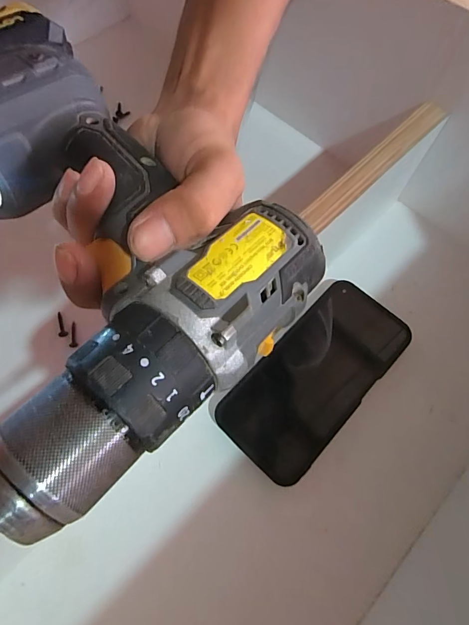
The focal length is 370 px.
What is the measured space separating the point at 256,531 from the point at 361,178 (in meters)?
0.26

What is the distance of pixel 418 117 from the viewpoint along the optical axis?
11.24 inches

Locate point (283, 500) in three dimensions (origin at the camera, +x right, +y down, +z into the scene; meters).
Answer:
(0.036, 0.138, 0.273)

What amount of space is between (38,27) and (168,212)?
14.0 cm

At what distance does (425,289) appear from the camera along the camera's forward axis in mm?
341

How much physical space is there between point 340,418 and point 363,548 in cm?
8.9

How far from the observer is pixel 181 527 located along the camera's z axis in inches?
10.57

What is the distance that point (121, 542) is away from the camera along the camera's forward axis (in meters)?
0.26

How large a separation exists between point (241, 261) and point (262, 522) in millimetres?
211

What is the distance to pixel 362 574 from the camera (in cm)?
25.6

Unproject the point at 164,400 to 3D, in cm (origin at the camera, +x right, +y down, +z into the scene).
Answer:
(-2.4, 3.1, 12.8)

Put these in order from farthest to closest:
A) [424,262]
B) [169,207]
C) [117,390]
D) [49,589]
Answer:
[424,262] → [49,589] → [169,207] → [117,390]

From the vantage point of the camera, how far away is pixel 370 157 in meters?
0.27

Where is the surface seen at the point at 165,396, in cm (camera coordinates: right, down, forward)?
(-2.4, 2.9, 12.8)

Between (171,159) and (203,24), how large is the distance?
0.10 meters

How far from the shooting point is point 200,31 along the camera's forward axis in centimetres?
21.5

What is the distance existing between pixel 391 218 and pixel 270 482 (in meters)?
0.28

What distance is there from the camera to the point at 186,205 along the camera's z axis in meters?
0.15

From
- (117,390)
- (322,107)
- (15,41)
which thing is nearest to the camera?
(117,390)

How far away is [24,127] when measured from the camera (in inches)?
7.20

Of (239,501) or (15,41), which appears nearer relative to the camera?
(15,41)

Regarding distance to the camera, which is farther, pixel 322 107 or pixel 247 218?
pixel 322 107

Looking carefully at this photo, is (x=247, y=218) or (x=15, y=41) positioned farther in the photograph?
(x=15, y=41)
